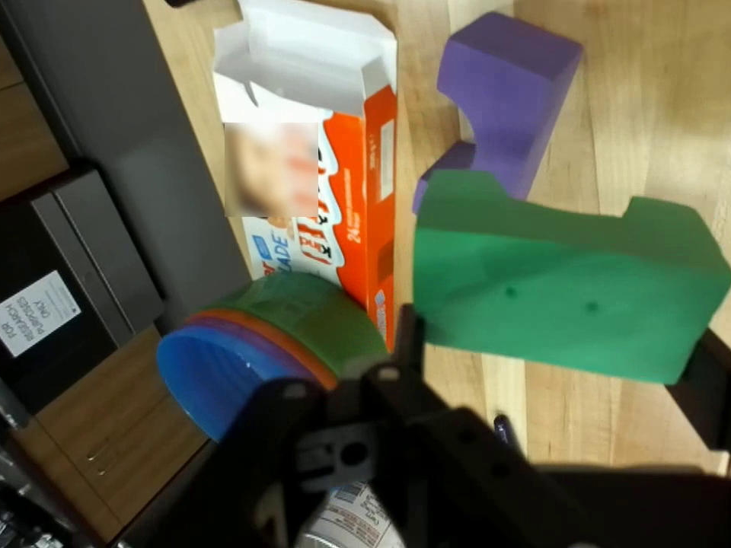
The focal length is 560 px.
(1) If a pan meant to centre the green notched block near <562, 288> went the wrong way, which edge of the view would the green notched block near <562, 288> drift toward, right or left?
Solution: right
(2) Does a leftward nudge carry the purple block near <508, 69> away from the centre or toward the centre of the image?
Solution: toward the centre
